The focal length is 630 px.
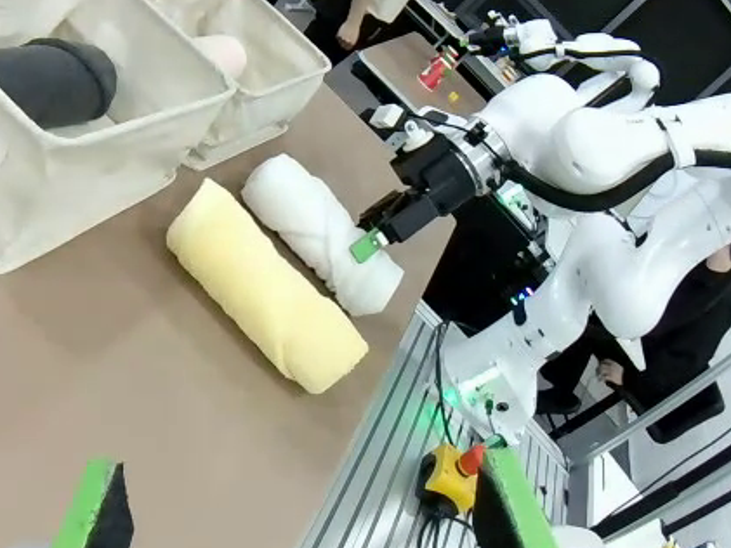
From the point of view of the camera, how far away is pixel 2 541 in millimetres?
308

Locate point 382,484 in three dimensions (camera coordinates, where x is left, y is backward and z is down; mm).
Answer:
(-28, -827, 287)

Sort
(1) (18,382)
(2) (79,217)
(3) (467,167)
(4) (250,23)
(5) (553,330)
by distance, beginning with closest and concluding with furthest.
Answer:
(1) (18,382) < (2) (79,217) < (3) (467,167) < (4) (250,23) < (5) (553,330)

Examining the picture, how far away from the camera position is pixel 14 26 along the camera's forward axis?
1.682 feet

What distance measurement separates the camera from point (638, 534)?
1.199 metres

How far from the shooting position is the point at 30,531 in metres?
0.326

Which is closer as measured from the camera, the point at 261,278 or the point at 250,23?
the point at 261,278

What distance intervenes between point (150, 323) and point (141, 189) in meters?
0.146

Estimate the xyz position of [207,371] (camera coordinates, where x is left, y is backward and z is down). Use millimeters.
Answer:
(134, -522, 84)

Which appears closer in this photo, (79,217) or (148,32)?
(79,217)

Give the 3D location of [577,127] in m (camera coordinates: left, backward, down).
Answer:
(-0.219, -0.610, -0.149)

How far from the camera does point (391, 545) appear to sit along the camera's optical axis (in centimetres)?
76.5

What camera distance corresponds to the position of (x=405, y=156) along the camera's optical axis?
706 mm

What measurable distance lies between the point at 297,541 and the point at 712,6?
4.526m

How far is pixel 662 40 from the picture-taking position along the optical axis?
3.882 metres

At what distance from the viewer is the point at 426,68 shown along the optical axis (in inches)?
99.91

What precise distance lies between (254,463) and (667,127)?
525mm

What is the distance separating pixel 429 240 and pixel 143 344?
64.6 cm

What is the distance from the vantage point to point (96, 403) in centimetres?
42.2

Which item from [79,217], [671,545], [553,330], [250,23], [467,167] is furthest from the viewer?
[671,545]

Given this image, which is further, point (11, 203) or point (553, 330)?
point (553, 330)

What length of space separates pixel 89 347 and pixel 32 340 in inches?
1.88

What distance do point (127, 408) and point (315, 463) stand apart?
18.5 centimetres
